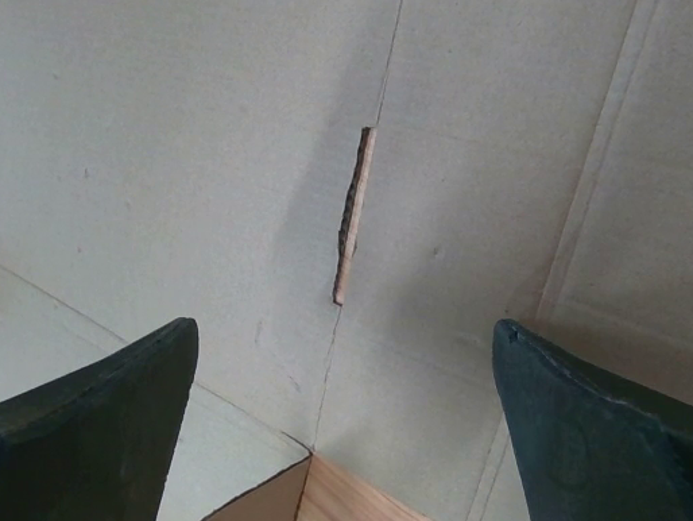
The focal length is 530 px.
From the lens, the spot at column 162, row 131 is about 8.3 in away.
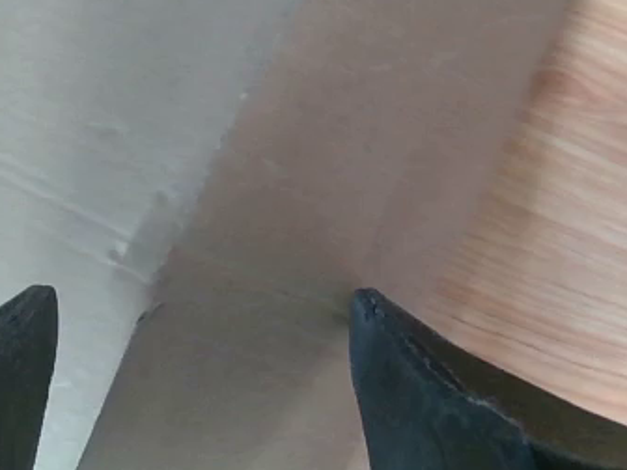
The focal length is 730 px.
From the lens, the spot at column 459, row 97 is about 6.8 in away.
